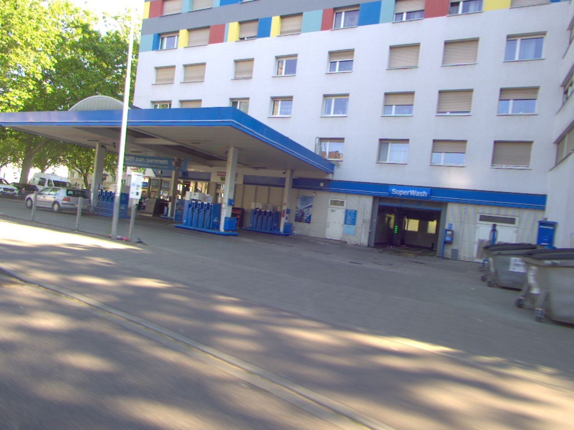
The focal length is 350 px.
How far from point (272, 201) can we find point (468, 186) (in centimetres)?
1261

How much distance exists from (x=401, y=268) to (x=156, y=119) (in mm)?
11575

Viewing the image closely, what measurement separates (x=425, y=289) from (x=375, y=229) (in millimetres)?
13628

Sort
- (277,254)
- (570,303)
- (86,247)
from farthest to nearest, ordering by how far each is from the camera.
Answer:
1. (277,254)
2. (86,247)
3. (570,303)

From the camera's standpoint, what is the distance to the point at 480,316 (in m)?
6.30

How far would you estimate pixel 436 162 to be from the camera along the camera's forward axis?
67.3 feet

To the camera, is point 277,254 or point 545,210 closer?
point 277,254

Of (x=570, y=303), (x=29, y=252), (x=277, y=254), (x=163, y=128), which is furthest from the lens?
(x=163, y=128)

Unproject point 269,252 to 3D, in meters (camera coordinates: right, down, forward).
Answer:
(-0.64, 1.35, 13.12)

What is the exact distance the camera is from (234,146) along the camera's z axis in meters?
17.8

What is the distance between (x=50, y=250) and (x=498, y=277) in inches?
482

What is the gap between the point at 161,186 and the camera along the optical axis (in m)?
30.4

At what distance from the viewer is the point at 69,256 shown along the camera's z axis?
7812mm

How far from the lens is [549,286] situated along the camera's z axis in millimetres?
6390

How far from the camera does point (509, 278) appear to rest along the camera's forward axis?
1044 centimetres

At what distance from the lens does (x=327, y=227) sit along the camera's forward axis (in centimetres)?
2323

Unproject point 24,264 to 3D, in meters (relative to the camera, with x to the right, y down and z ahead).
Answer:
(-4.77, 0.88, 6.71)

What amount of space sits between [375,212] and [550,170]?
9.42 metres

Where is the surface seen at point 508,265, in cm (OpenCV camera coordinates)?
(678, 148, 1047)

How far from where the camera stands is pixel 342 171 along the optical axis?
898 inches

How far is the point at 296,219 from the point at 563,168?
14925 mm

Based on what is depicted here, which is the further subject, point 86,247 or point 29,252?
point 86,247

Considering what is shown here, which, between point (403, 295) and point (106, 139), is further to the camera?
point (106, 139)
